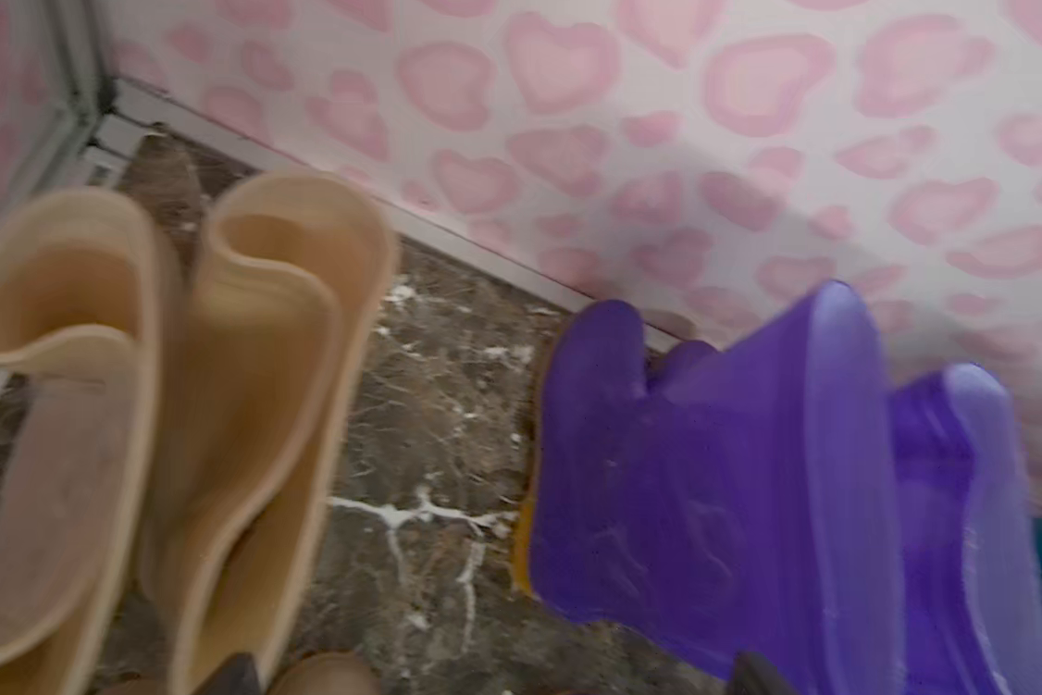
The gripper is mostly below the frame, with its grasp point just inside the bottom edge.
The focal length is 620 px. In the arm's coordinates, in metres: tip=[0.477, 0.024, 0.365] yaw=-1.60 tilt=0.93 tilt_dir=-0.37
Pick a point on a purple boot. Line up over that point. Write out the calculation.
Purple boot: at (711, 520)
Spot straight below the gripper: (263, 620)
Error right in the image ~ 0.172 m
Error up in the image ~ 0.043 m
Image right, in the arm's axes = (cos(yaw), sin(yaw)) = (cos(-1.60), sin(-1.60)) = (-0.029, -1.000)
Image up, in the arm's axes = (-sin(yaw), cos(yaw)) = (1.000, -0.029)
Move = error right * image right + error up * image up = 0.172 * (-0.029, -1.000) + 0.043 * (1.000, -0.029) = (0.038, -0.173) m
Target = tip + move = (0.477, 0.024) + (0.038, -0.173) = (0.515, -0.149) m
Distance to move = sqrt(0.038**2 + (-0.173)**2) = 0.177 m
Lined up already (within 0.02 m)? 0.177 >= 0.02, so no
